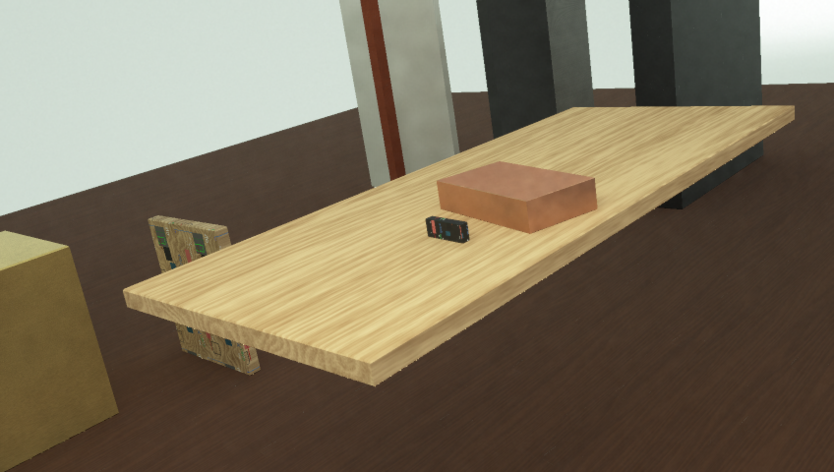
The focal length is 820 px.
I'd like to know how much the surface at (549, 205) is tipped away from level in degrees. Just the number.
90
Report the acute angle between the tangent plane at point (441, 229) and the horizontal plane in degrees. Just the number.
90
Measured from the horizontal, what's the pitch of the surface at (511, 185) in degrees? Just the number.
0
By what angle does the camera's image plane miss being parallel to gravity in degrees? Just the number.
18
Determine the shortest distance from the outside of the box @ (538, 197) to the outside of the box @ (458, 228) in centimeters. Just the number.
6
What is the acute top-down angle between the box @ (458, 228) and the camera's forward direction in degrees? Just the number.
39
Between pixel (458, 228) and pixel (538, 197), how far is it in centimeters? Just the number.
12
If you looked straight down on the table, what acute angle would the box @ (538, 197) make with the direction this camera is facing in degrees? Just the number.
29
